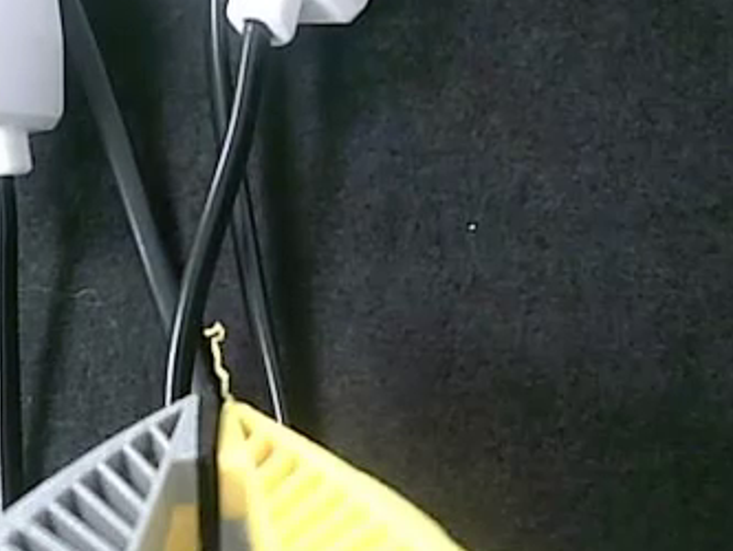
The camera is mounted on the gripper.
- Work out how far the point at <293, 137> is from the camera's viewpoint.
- 162 millimetres
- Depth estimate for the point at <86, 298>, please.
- 164 millimetres
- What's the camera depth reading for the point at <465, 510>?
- 144 millimetres
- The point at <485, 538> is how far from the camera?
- 143 millimetres
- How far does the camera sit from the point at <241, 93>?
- 153 millimetres
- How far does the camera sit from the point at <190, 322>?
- 150 millimetres
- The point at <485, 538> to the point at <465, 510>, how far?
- 5 millimetres
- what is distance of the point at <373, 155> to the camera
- 158 millimetres
